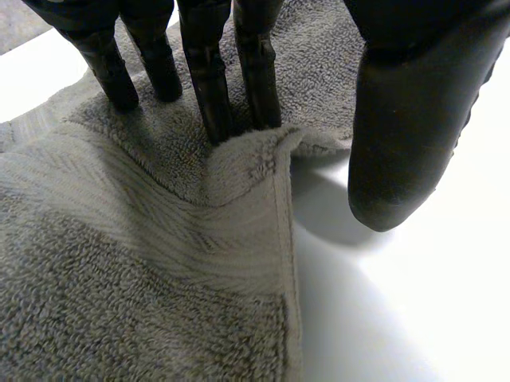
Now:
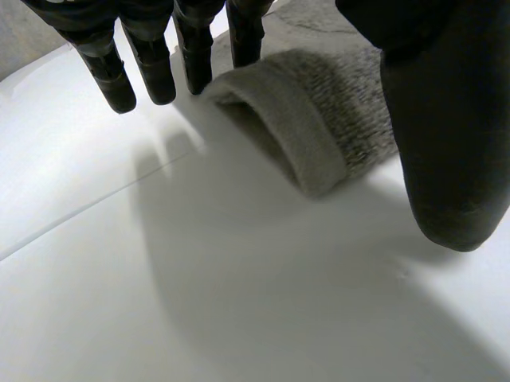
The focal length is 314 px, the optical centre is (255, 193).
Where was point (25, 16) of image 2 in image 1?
out of view
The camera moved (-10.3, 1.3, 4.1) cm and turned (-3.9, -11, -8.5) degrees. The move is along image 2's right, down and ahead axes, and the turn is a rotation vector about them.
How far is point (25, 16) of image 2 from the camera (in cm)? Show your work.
In image 1: out of view, so can't triangulate
Depth ≈ 53.2 cm
